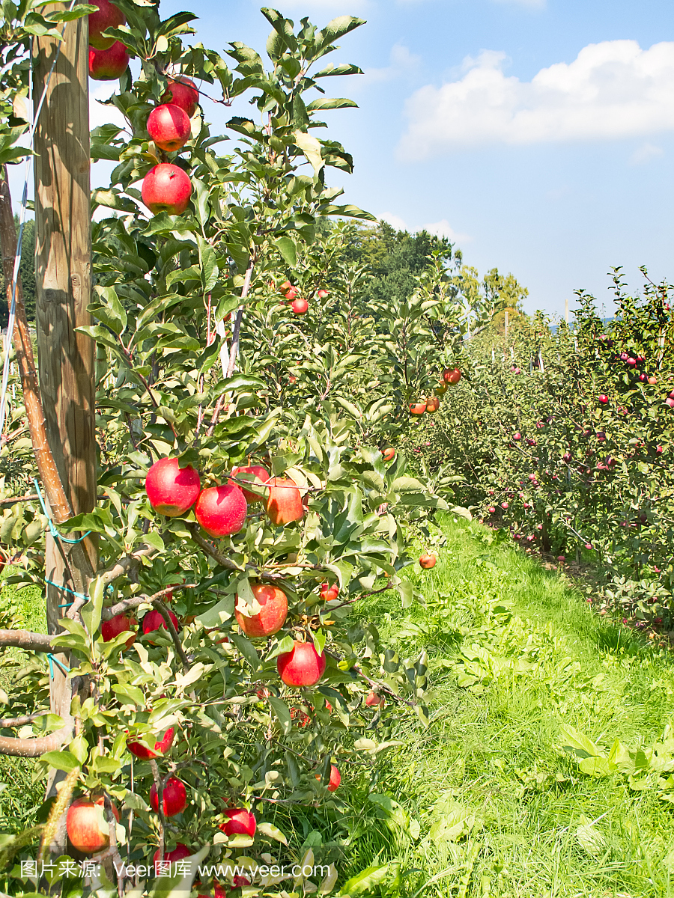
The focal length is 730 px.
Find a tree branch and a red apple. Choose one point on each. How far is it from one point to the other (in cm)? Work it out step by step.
Tree branch: at (112, 575), depth ≈ 109.0 cm
Red apple: at (266, 611), depth ≈ 105.5 cm
Offset in the image plane ≈ 23.6 cm
Depth offset = 109.0 − 105.5 = 3.5 cm
Distance = √(offset in the image plane² + depth offset²) = √(23.6² + 3.5²) = 23.9 cm
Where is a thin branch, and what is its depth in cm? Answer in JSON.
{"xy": [234, 346], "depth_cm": 129.7}
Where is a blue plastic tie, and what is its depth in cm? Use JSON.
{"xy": [51, 521], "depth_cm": 104.2}
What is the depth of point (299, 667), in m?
1.13
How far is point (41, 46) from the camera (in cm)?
98.7
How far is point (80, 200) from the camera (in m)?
1.02
